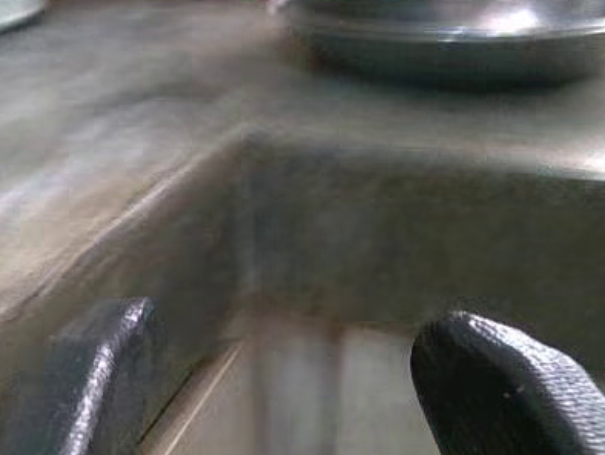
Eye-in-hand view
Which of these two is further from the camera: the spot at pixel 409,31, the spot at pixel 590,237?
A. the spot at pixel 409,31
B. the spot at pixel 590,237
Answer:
A. the spot at pixel 409,31
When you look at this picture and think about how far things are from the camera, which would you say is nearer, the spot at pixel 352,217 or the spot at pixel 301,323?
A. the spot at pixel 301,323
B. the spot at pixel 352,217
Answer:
B. the spot at pixel 352,217
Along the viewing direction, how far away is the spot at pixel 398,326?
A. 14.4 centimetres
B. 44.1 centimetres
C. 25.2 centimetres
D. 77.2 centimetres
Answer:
C. 25.2 centimetres
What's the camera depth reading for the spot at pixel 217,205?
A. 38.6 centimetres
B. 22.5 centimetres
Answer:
B. 22.5 centimetres
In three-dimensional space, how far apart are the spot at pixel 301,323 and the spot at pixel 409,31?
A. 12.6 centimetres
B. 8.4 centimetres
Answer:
A. 12.6 centimetres
